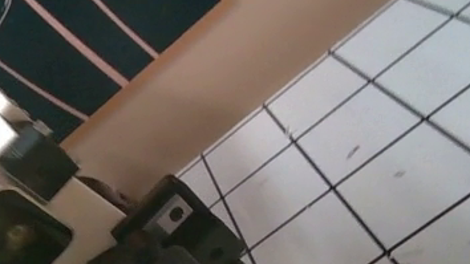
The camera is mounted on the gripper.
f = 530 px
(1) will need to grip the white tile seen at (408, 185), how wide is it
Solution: Roughly 0.095m.
